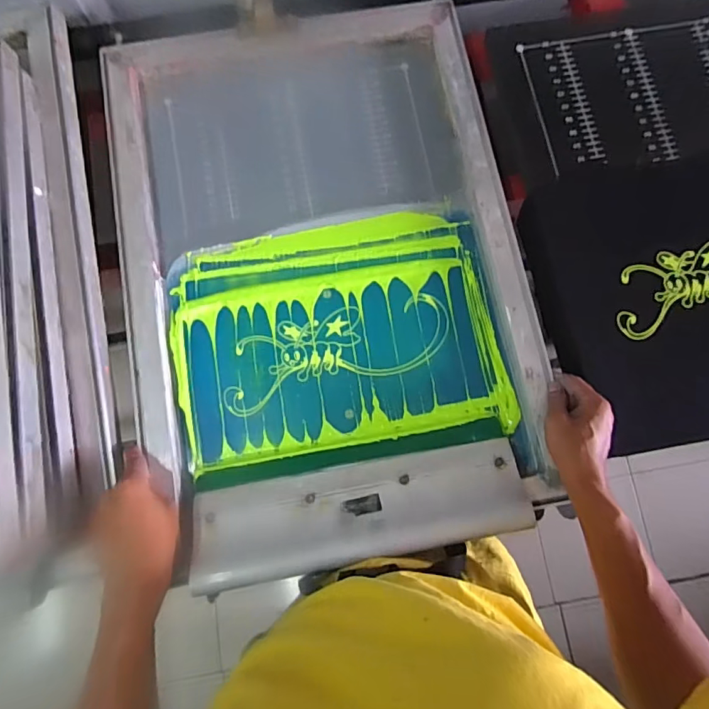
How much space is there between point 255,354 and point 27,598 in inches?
12.59

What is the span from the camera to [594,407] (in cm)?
48.0

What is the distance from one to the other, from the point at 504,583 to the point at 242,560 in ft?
0.873

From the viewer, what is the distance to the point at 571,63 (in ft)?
2.101

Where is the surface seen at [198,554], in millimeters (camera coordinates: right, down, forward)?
(-155, 201, 500)

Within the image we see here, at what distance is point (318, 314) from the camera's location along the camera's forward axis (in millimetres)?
591

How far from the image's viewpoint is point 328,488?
1.714 feet

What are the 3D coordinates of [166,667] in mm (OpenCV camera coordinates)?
(-467, 786, 1260)

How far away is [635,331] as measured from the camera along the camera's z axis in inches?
22.47

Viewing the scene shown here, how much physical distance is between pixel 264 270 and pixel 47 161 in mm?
265

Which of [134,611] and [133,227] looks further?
[133,227]

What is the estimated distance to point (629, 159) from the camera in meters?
0.604

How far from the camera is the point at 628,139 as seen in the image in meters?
0.611

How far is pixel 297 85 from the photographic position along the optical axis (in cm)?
64.1

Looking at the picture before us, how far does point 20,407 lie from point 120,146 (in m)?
0.337

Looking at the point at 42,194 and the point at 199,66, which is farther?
the point at 199,66

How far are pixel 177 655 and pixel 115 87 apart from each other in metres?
1.279

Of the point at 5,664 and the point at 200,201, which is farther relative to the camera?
the point at 5,664

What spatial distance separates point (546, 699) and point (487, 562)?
0.919 ft

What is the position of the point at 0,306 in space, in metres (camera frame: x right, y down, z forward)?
(-0.320, -0.044, 0.463)

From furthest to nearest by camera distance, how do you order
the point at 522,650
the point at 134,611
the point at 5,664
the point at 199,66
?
1. the point at 5,664
2. the point at 199,66
3. the point at 134,611
4. the point at 522,650

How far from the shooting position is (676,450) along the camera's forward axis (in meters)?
1.313

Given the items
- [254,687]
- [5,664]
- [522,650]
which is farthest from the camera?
[5,664]
